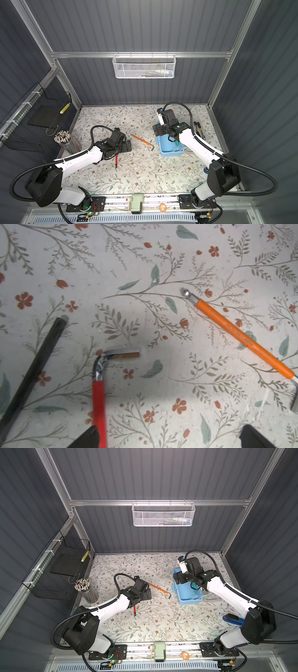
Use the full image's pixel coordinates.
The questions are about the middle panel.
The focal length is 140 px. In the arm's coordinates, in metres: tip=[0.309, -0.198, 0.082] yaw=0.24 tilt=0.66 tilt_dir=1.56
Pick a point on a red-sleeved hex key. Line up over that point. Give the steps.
Red-sleeved hex key: at (98, 400)
Going straight down, the gripper lands at: (157, 410)
Offset right in the picture ≈ -0.059 m
Offset up in the picture ≈ 0.014 m
Picture right, in the arm's axes = (cos(yaw), sin(yaw)) = (cos(0.24), sin(0.24)) = (0.971, 0.238)
Picture up, in the arm's axes = (-sin(yaw), cos(yaw)) = (-0.238, 0.971)
Move = offset right × picture right + offset up × picture up = -0.059 × (0.971, 0.238) + 0.014 × (-0.238, 0.971) = (-0.061, 0.000) m
Target = tip + move = (0.309, -0.198) + (-0.061, 0.000) = (0.248, -0.198) m
Length of the move = √((-0.061)² + 0.000²) = 0.061 m
Lined up before the move (within 0.02 m)? 0.061 ≥ 0.02, so no
